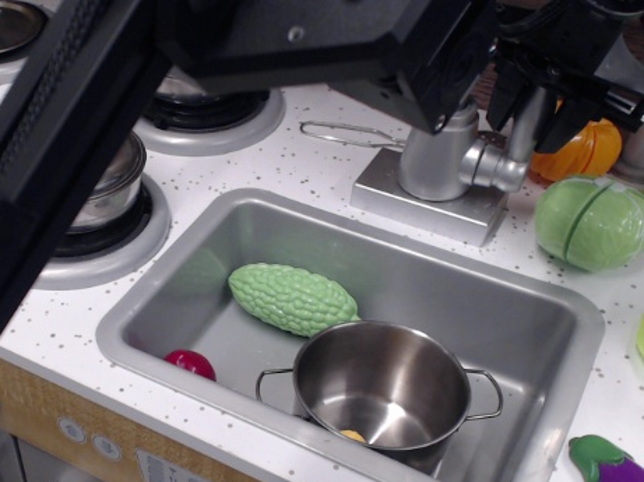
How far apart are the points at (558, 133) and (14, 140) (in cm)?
40.0
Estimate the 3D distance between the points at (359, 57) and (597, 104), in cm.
34.9
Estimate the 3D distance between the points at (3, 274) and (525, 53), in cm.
38.7
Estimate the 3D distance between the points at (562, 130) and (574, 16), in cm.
7.3
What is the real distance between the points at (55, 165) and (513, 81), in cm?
37.6
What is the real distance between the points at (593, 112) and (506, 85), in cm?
4.9
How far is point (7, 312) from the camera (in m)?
0.193
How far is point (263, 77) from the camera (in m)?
0.184
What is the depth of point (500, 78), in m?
0.479
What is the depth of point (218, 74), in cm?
18.7
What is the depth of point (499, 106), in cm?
49.6
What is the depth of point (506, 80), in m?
0.478
